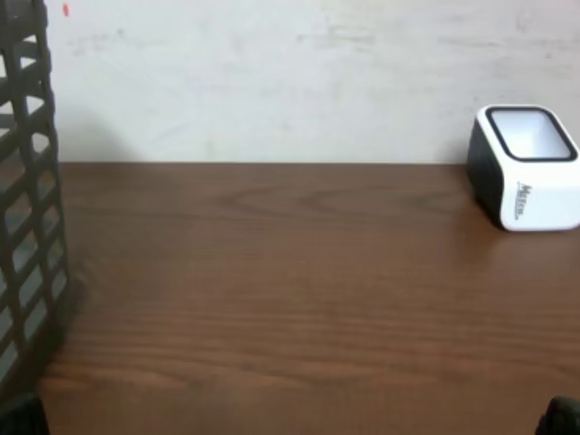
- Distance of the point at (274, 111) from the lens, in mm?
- Roughly 580 millimetres from the viewpoint.
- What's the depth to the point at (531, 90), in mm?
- Close to 584 millimetres.
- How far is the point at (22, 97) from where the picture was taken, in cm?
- Maybe 25.2 centimetres.
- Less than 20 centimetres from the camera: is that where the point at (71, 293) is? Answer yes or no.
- No
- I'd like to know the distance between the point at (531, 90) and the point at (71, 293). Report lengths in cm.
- Close to 52.0 centimetres.
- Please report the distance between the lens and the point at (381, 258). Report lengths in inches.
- It's roughly 17.4 inches from the lens.
